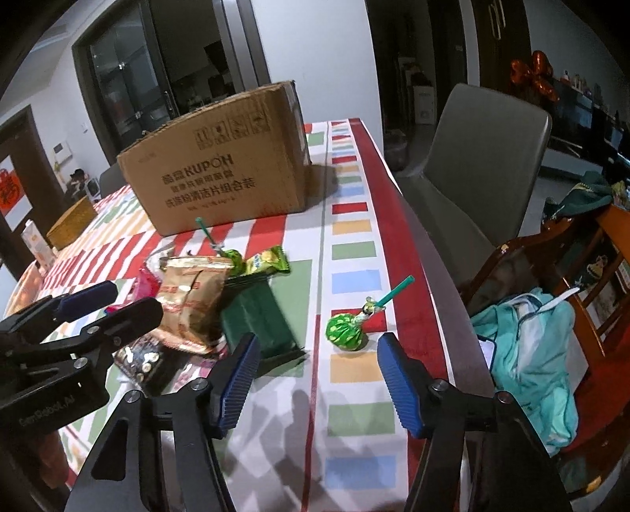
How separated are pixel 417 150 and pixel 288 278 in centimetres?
247.4

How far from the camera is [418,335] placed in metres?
0.157

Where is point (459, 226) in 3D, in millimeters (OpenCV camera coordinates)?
(381, -122, 571)

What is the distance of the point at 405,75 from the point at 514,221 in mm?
3478

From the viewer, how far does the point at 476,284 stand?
0.931ft

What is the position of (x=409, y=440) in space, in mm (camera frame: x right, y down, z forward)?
(53, 98, 109)

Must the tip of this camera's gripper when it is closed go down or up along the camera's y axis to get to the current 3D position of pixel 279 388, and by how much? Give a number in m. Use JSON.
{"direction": "down", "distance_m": 0.042}

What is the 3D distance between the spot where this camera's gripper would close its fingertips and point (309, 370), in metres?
0.040

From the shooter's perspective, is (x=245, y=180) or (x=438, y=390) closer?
(x=438, y=390)

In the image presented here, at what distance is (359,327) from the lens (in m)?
0.148

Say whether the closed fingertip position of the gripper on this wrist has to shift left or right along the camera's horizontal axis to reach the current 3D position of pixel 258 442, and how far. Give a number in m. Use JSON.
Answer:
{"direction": "left", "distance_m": 0.039}

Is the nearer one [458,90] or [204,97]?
[458,90]

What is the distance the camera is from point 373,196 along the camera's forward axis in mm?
280

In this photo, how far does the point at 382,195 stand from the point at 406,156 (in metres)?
1.797

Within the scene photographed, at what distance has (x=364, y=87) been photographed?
104.3cm

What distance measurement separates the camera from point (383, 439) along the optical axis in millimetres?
113

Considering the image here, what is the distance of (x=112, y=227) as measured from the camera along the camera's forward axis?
1.404 feet

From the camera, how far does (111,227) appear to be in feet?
1.418

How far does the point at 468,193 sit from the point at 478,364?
0.578 metres

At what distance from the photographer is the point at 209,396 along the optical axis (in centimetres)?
7.2

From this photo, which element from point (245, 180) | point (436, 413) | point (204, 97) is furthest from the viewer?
point (204, 97)

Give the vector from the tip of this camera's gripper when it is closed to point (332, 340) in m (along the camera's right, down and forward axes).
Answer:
(0.008, 0.008, 0.021)

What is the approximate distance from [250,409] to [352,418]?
0.220 ft

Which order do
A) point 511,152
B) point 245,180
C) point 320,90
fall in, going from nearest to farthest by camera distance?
point 245,180
point 511,152
point 320,90

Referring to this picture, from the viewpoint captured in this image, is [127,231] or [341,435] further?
[127,231]

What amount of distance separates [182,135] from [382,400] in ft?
0.972

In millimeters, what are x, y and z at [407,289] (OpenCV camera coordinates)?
(71, 14, 184)
